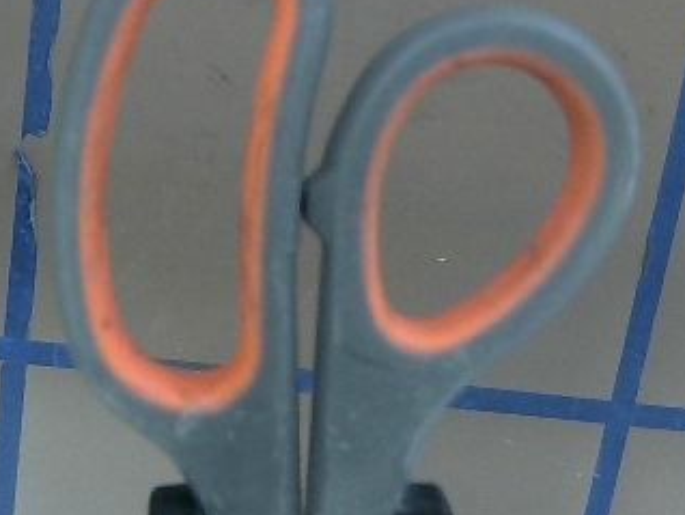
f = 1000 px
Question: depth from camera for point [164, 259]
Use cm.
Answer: Looks like 37.2 cm.

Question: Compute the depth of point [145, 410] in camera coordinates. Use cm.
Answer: Point [145, 410] sits about 14.0 cm away.

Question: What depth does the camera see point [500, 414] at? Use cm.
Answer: 40.9 cm from the camera.

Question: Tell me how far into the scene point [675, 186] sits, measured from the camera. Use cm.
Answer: Around 39.2 cm.

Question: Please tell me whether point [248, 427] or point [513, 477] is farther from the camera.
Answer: It would be point [513, 477].

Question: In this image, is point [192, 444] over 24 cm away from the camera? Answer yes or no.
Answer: no

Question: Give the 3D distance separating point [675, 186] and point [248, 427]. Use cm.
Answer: Somewhere around 28.9 cm.

